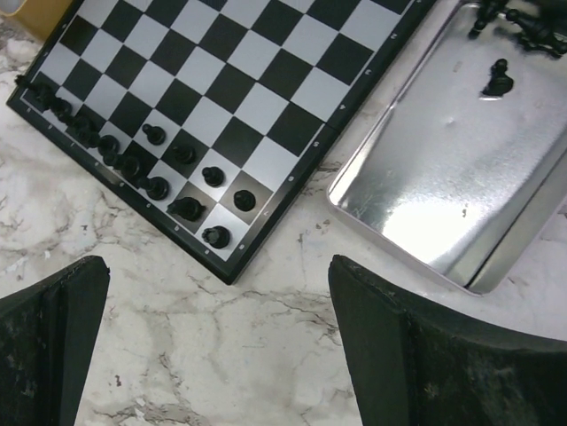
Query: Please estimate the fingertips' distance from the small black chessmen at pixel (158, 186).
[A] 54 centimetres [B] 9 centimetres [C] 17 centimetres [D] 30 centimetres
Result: [C]
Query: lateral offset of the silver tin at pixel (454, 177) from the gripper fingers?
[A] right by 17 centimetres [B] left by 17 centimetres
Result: [A]
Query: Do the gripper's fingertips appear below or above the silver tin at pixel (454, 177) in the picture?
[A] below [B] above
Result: [A]
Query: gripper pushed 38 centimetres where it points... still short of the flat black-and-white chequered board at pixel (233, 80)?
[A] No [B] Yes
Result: [A]
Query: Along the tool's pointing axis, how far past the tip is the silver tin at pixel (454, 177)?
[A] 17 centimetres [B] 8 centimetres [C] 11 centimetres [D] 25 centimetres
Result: [C]
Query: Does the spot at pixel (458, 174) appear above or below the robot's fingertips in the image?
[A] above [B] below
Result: [A]
